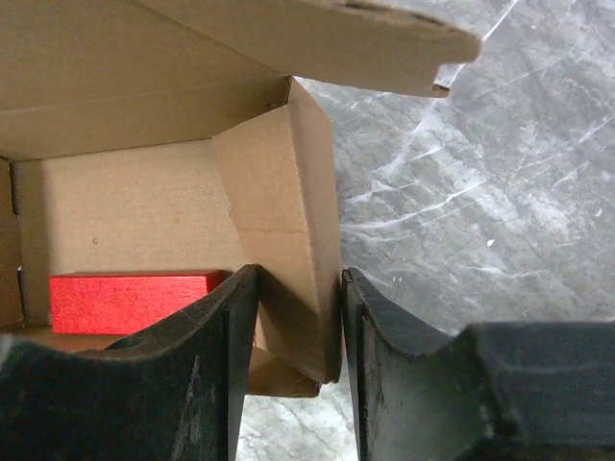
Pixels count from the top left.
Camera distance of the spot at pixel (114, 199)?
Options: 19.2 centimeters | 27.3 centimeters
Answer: 19.2 centimeters
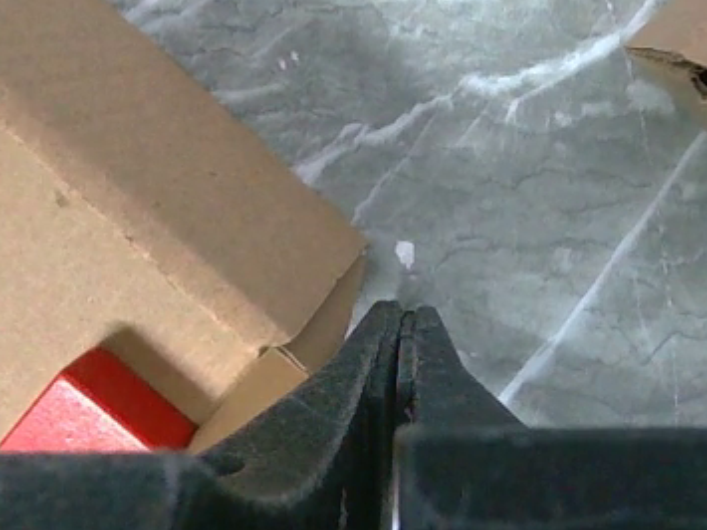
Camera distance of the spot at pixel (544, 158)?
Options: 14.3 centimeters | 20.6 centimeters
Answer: 14.3 centimeters
